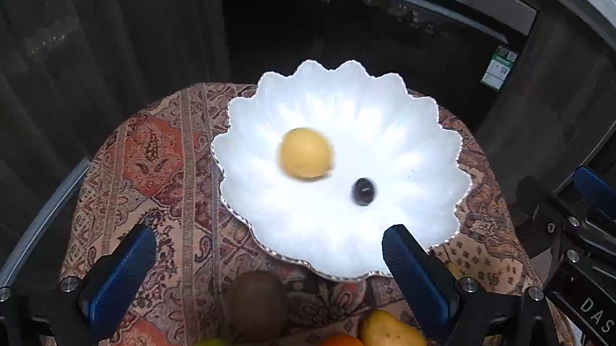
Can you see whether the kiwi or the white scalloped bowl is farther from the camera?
The white scalloped bowl.
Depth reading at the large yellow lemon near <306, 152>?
30.1cm.
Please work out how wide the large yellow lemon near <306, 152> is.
6.0cm.
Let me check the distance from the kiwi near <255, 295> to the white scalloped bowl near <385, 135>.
26.0cm.
